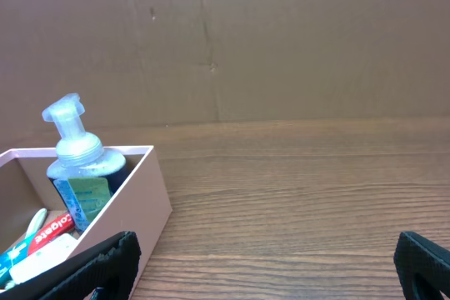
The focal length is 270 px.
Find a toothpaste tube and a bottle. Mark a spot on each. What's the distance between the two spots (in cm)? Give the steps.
Toothpaste tube: at (61, 226), depth: about 32.7 cm
Bottle: at (87, 173), depth: about 28.7 cm
Offset across the image: about 8.9 cm
Depth offset = 32.7 - 28.7 = 4.0 cm
Distance = sqrt(offset across the image^2 + depth offset^2) = sqrt(8.9^2 + 4.0^2) = 9.8 cm
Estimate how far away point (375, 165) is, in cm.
44.8
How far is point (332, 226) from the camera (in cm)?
33.7
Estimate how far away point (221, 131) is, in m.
0.595
